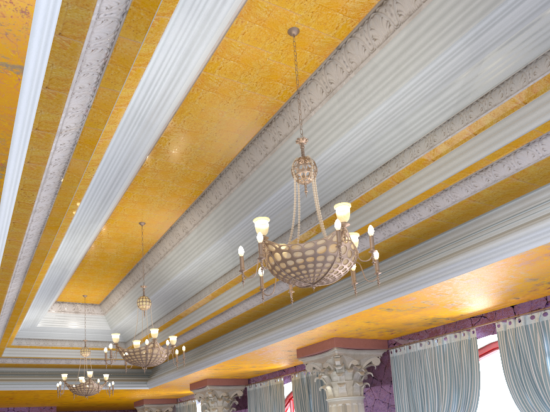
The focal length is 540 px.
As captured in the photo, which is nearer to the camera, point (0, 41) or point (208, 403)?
point (0, 41)

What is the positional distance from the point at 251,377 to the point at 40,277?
6104 millimetres

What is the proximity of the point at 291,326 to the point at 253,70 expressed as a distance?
3.68m

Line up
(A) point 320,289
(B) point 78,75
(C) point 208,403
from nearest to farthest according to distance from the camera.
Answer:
(B) point 78,75 < (A) point 320,289 < (C) point 208,403

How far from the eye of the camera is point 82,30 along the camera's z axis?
2918 mm

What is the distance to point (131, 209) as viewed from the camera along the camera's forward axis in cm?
741

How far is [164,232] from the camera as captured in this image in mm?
8209

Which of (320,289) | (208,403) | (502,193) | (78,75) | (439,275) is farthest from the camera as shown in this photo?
(208,403)

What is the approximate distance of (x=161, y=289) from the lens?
9154mm

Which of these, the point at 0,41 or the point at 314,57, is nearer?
the point at 0,41

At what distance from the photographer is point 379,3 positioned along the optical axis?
456 centimetres

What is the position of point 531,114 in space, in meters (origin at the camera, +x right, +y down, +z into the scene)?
(1.86, -0.63, 4.28)

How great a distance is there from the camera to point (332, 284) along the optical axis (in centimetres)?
727

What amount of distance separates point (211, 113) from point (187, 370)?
6582 millimetres

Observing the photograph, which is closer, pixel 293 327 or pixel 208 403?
pixel 293 327

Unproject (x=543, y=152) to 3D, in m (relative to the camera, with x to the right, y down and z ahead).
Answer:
(2.05, -0.38, 4.43)

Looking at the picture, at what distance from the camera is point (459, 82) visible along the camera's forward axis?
180 inches

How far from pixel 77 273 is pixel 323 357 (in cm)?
466

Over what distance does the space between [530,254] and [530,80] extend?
1499 mm

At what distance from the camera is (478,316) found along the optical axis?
706cm

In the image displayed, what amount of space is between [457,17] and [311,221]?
2630mm

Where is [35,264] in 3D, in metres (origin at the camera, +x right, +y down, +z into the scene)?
(-2.69, 0.63, 6.04)

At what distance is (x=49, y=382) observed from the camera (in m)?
11.6
